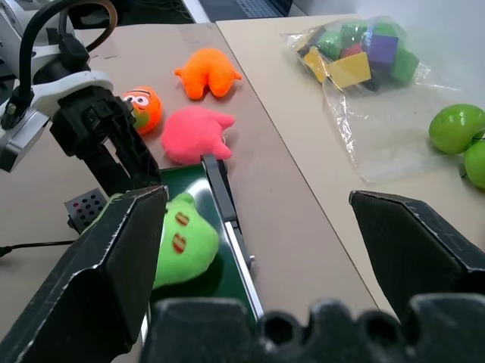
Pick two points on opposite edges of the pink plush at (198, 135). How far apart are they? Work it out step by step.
True span ~ 8.2 cm
Opposite edges: (162, 132), (223, 138)
Apparent span = sqrt((223 - 162)**2 + (138 - 132)**2) = 61 px
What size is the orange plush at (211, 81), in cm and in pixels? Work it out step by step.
True span ~ 9.2 cm
Opposite edges: (190, 56), (223, 96)
Apparent span = sqrt((223 - 190)**2 + (96 - 56)**2) = 52 px
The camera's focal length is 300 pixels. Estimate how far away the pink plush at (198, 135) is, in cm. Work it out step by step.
Distance from the camera = focal length * true span / apparent span = 300 * 8.2 / 61 = 40.3 cm
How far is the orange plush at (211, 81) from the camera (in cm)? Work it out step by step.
Distance from the camera = focal length * true span / apparent span = 300 * 9.2 / 52 = 53.1 cm
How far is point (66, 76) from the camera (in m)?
0.224
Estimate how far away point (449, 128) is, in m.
0.438
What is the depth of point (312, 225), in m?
0.380
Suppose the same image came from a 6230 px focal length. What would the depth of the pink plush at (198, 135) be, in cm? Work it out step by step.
Distance from the camera = focal length * true span / apparent span = 6230 * 8.2 / 61 = 837.5 cm
